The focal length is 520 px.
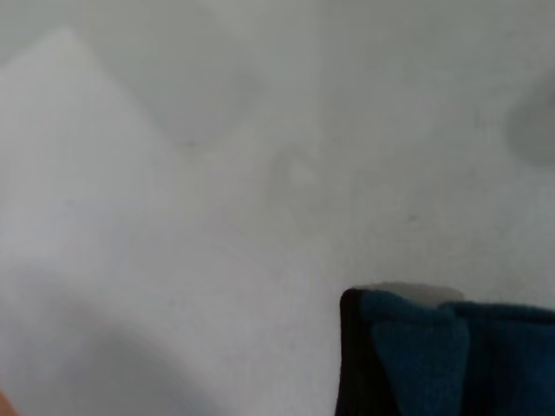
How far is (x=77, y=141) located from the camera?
0.220m

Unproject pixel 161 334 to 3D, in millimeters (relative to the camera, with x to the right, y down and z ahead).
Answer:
(-49, 50, 211)

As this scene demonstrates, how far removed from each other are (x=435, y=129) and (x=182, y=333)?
0.124 metres

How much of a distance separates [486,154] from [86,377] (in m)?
0.179

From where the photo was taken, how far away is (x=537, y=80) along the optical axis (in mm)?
181

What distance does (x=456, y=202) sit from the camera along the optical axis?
0.188m

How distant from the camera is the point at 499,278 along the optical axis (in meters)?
0.185

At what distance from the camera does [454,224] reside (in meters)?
0.188

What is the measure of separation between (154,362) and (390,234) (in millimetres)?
107

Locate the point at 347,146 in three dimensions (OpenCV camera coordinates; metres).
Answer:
(0.024, -0.023, 0.195)

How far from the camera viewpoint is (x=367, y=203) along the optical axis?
19.4 cm

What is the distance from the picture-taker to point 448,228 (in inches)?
7.41

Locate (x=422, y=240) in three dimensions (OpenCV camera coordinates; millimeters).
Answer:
(50, 11, 190)

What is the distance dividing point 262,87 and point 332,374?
11.2cm

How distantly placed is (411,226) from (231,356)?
85 millimetres

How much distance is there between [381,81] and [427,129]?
24mm

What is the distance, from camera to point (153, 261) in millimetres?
212

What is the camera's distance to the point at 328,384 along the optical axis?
197 mm
